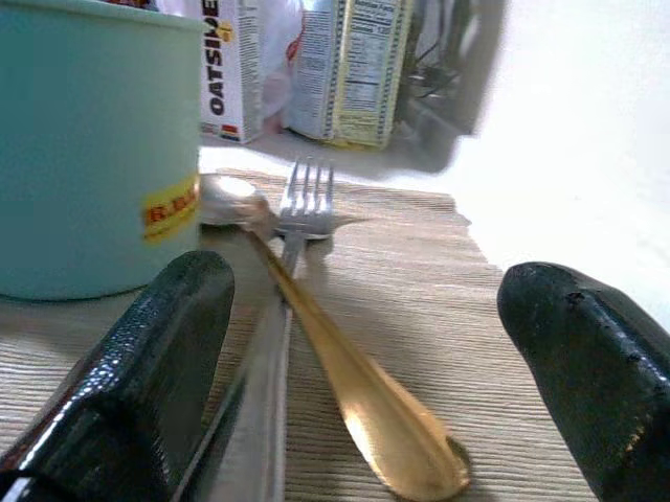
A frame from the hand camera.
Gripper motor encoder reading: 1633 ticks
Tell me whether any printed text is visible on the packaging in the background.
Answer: Yes, it is.
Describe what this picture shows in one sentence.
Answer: A spoon with a gold handle lies across a silver fork on a wood-patterned surface between two black gripper fingers, with a pale teal cup on the left and some packaged items behind.
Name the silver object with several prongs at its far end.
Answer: A fork
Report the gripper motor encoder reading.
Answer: 1633 ticks
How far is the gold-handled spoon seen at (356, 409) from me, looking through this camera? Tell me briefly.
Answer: It's roughly 10.1 centimetres from the lens.
